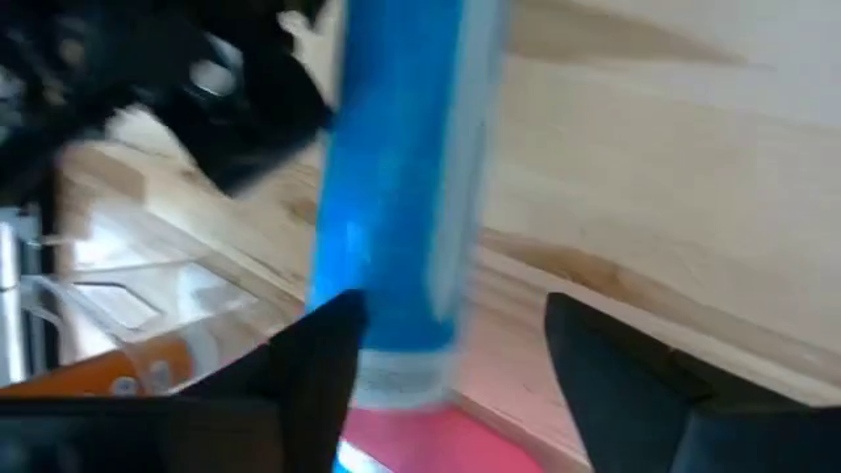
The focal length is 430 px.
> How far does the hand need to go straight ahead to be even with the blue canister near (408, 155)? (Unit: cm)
1.3 centimetres
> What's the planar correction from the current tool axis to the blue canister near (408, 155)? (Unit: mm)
14 millimetres to the left and 39 millimetres up
